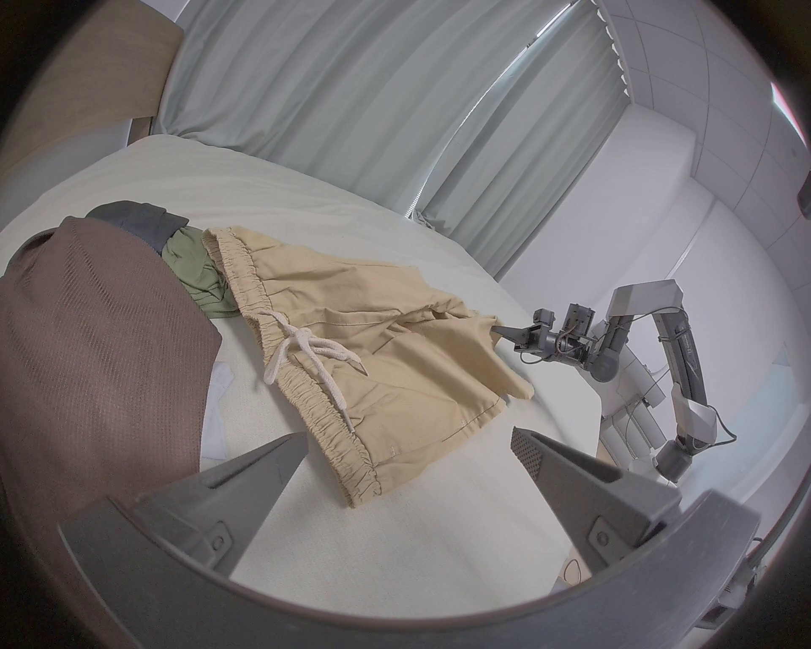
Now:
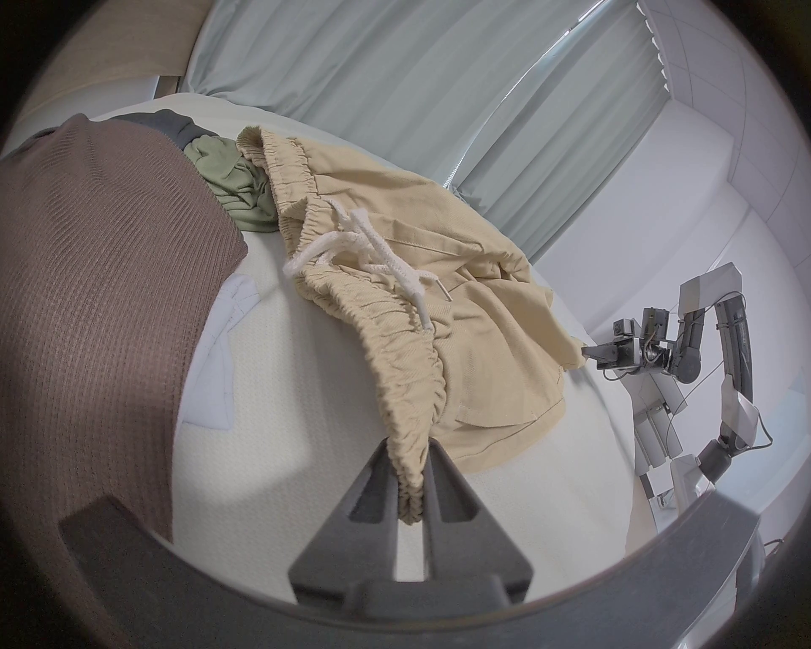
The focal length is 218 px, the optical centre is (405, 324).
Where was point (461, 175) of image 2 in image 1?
[424, 200]
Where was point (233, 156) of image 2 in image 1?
[201, 255]
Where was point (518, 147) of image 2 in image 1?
[478, 169]
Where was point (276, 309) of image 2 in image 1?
[246, 383]
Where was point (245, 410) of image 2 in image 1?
[234, 448]
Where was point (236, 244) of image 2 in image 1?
[214, 340]
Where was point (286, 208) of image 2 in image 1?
[245, 313]
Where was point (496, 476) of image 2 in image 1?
[403, 487]
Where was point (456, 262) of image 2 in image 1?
[383, 324]
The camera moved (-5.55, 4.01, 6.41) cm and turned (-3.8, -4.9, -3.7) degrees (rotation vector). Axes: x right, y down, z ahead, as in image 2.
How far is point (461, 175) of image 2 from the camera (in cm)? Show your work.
Same point in image 1: (424, 200)
Lens distortion: too large to triangulate
Depth by eye ≈ 115.0 cm
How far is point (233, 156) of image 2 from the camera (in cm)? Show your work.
Same point in image 1: (201, 255)
Lens distortion: too large to triangulate
Depth by eye ≈ 12.0 cm
